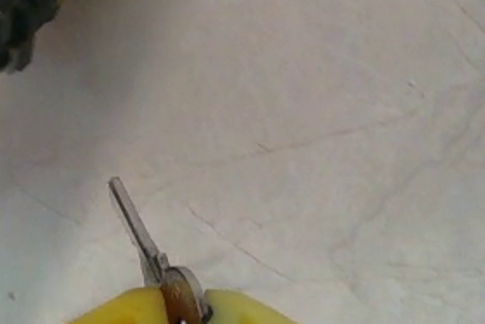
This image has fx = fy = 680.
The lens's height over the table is 22.3 cm.
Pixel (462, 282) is 0.0 cm above the table.
